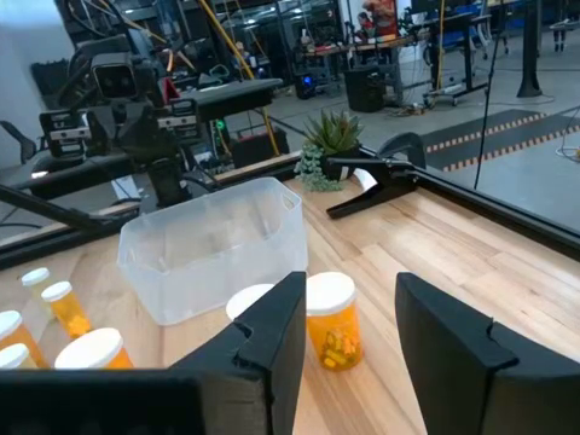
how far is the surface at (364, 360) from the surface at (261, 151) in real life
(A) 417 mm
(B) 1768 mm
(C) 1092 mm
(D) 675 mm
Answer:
B
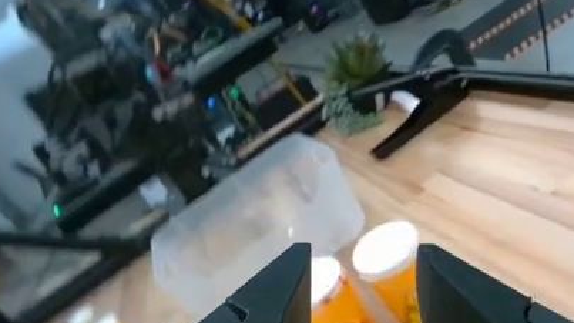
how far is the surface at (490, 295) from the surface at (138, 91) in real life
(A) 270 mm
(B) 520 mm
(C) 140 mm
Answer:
B
